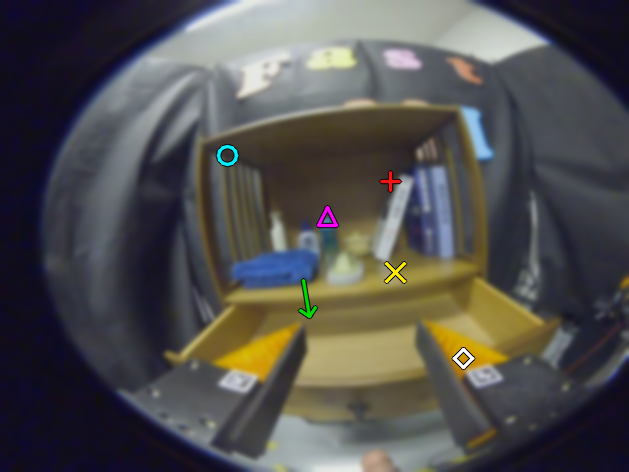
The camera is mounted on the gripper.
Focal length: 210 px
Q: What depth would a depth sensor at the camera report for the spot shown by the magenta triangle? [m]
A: 0.714 m.
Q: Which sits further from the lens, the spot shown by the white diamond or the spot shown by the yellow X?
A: The spot shown by the yellow X.
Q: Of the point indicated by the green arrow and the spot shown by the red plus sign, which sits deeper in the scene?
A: The spot shown by the red plus sign.
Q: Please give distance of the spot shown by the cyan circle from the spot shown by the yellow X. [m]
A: 0.528 m.
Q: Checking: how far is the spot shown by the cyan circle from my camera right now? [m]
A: 0.496 m.
